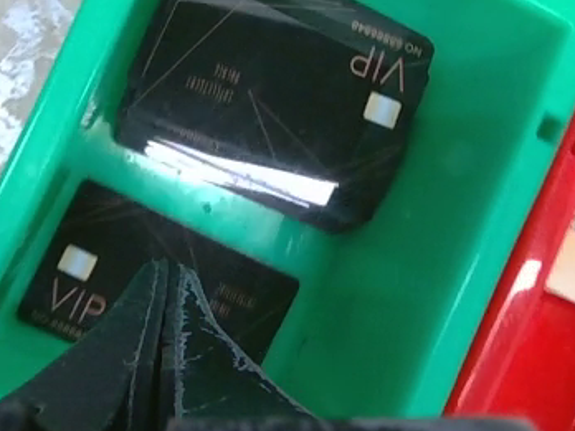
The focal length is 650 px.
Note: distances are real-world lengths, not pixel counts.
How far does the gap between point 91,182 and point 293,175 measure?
0.220ft

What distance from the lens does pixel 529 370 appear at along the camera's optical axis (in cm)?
26.6

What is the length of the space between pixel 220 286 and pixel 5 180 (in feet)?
0.348

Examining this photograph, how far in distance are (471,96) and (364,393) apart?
9.0 cm

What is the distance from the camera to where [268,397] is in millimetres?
80

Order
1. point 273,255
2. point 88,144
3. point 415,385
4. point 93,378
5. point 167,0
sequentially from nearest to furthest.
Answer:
point 93,378 < point 415,385 < point 167,0 < point 88,144 < point 273,255

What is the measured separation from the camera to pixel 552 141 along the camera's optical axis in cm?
16.8

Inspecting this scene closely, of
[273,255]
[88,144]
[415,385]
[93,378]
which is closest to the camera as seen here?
[93,378]

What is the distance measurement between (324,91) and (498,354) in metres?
0.090

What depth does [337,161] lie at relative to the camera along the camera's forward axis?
0.682 ft

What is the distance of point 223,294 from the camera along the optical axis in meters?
0.227

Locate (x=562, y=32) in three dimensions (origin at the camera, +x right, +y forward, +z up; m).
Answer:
(0.068, 0.167, 0.046)

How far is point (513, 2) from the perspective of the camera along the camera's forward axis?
0.163 metres

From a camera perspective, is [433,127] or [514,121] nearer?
[514,121]

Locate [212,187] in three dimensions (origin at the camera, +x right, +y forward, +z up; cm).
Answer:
(-2.6, 22.3, 1.0)

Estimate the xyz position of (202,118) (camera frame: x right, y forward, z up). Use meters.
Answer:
(-0.026, 0.195, 0.030)

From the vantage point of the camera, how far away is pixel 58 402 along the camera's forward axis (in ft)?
0.241

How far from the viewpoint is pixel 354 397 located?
18.7cm

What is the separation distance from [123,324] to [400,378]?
90 millimetres

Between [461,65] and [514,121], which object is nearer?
[514,121]

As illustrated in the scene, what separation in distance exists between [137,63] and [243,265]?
80mm

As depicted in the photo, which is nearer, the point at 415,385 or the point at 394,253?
the point at 415,385

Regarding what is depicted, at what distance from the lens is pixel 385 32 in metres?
0.206
